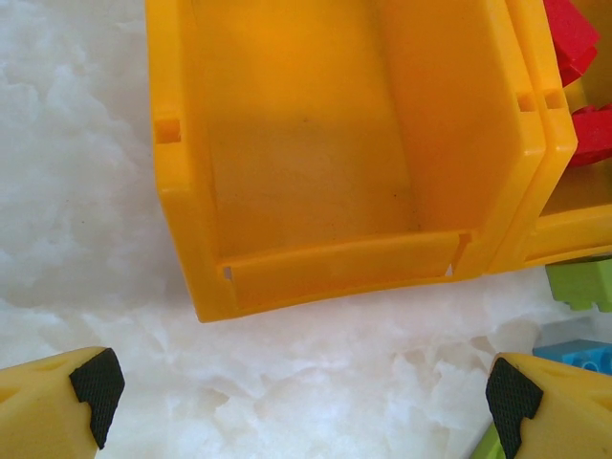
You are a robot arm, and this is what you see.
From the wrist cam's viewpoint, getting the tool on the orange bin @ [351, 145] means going up.
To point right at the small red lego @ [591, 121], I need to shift 138 mm to the right and 41 mm up.
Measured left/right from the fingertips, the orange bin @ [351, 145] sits 25 mm to the right.
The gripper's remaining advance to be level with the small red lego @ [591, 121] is 115 mm.
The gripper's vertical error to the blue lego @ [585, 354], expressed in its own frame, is 58 mm down.
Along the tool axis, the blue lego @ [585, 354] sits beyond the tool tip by 66 mm.
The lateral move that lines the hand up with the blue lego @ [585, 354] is 135 mm to the right.
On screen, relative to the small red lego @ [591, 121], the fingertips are lower.
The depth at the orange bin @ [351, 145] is 193 mm.
